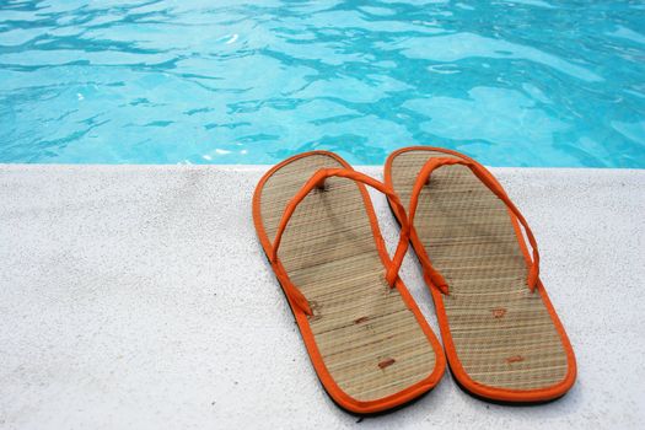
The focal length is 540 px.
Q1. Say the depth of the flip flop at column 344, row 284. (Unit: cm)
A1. 42.1 cm

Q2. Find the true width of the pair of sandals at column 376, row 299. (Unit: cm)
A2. 21.2 cm

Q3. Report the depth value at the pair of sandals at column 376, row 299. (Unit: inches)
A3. 16.2 in

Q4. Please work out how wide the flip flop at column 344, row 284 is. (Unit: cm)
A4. 9.6 cm

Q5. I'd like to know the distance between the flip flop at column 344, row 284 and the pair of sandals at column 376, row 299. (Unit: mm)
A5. 28 mm

